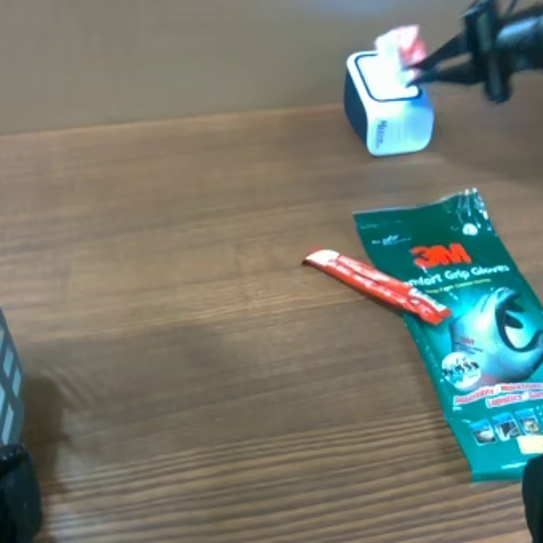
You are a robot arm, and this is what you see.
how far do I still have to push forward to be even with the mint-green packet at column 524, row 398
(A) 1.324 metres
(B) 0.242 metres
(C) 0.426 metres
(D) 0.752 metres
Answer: (B) 0.242 metres
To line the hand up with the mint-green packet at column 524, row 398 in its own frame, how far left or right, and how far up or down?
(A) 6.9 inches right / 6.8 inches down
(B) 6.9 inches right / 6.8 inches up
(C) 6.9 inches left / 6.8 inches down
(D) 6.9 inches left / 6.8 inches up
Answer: (A) 6.9 inches right / 6.8 inches down
